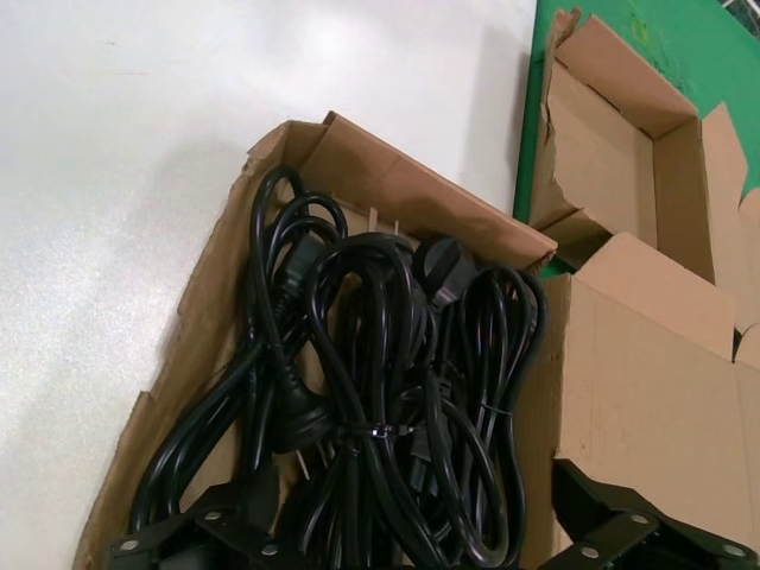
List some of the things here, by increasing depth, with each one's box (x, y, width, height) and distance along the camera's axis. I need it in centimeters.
1. black power cable: [131, 167, 415, 402], 21.7 cm
2. brown cardboard box: [74, 114, 482, 455], 26.7 cm
3. brown cardboard box: [518, 233, 242, 335], 31.7 cm
4. brown cardboard box: [530, 11, 194, 272], 49.8 cm

